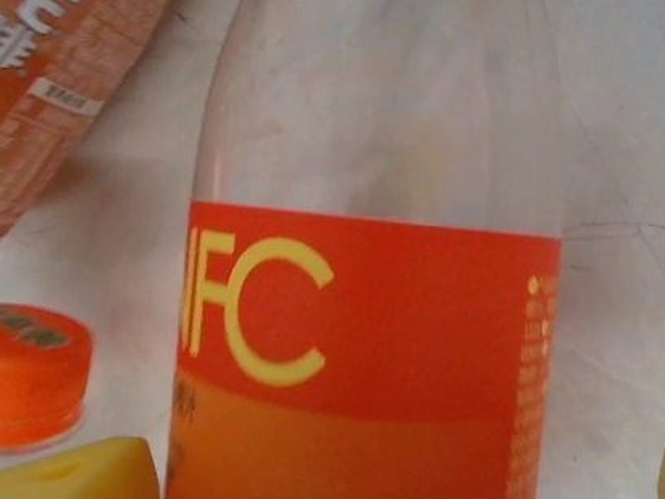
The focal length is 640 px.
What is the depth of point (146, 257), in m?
0.15
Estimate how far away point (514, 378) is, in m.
0.08
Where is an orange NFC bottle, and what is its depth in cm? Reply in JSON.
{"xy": [376, 217], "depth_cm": 7.6}
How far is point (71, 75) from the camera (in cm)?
11.1
